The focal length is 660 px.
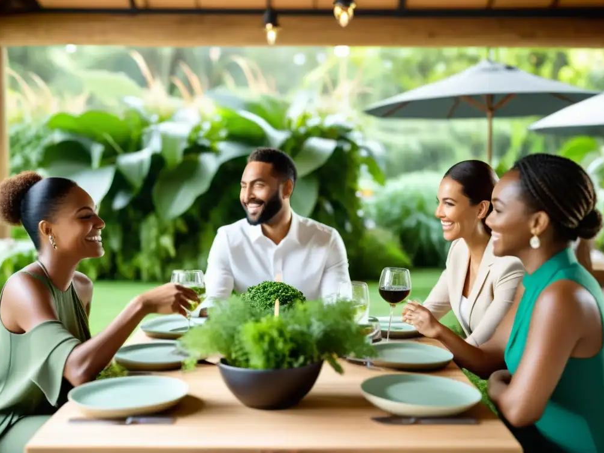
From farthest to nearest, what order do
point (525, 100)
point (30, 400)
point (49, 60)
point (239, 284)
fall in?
1. point (49, 60)
2. point (525, 100)
3. point (239, 284)
4. point (30, 400)

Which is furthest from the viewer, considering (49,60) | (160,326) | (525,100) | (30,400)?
(49,60)

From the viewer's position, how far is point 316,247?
3.06m

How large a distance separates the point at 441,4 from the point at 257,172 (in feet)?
10.8

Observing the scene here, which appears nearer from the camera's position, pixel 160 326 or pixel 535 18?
pixel 160 326

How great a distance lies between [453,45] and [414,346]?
13.5ft

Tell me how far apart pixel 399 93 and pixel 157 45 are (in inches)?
321

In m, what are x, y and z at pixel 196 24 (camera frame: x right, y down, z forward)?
(-0.87, -1.68, 5.46)

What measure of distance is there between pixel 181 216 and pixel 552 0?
384 cm

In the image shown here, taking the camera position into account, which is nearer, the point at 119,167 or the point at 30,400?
the point at 30,400

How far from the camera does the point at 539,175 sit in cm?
161

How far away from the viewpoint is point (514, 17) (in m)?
5.42

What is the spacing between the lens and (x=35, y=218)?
1.92 metres

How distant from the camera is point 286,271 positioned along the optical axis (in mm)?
3029

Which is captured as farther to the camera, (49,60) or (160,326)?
(49,60)

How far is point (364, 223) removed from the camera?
8265 mm

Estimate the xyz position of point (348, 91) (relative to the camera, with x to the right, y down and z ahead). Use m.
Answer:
(0.67, -1.95, 9.52)

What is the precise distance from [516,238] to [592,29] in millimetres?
4520

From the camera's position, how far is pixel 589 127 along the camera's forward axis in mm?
5045

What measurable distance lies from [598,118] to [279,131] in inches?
122

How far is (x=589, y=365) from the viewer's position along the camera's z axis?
159 cm

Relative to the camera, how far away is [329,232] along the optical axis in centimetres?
310

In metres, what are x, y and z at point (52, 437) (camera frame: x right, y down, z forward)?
(-0.49, 0.41, 1.29)
